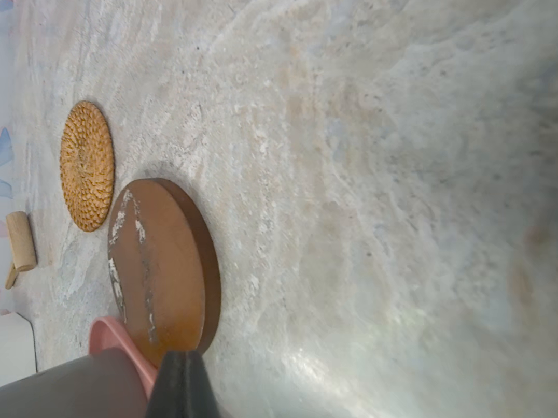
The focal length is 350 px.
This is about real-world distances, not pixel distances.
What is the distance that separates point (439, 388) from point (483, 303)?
30 mm

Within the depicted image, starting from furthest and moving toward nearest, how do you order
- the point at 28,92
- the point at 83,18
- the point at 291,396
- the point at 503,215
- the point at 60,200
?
the point at 28,92, the point at 60,200, the point at 83,18, the point at 291,396, the point at 503,215

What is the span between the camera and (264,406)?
176 millimetres

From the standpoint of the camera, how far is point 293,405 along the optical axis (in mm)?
166

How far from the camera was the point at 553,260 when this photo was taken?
112 millimetres

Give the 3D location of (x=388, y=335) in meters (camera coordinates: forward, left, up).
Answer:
(0.138, -0.034, -0.039)

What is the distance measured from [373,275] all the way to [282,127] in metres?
0.064

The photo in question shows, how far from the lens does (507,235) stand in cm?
11.6

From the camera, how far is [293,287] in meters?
0.159

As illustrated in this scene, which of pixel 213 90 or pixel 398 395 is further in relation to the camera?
pixel 213 90

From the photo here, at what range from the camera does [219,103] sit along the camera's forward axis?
0.174 metres

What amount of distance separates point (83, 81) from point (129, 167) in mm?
107

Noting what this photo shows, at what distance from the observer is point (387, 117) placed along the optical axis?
0.129 metres

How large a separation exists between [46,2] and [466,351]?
0.426m

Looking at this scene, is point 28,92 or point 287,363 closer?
point 287,363

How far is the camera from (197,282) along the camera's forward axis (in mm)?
180

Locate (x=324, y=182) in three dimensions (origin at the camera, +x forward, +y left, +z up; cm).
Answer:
(14.5, -1.6, 1.0)

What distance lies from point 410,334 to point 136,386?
0.622 feet

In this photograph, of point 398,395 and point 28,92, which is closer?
point 398,395

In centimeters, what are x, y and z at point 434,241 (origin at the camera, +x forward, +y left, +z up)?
(12.6, -4.5, -0.8)

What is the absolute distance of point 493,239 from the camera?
11.8cm

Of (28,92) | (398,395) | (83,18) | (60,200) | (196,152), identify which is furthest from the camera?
(28,92)

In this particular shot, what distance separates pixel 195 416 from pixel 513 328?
0.090 m
